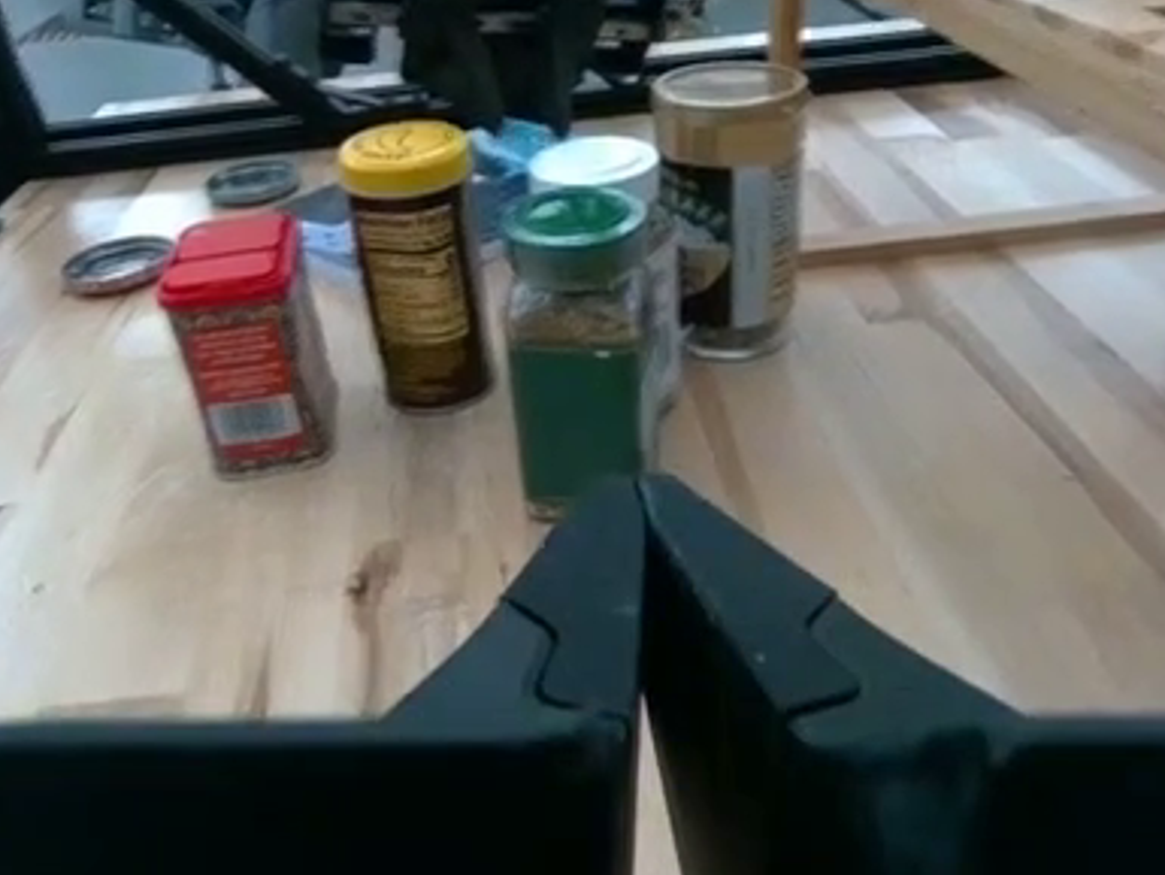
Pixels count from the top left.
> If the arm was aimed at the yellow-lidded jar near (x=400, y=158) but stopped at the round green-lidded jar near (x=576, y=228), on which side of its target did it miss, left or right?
Right.
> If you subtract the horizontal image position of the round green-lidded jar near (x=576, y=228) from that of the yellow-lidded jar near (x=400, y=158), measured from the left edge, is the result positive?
No.
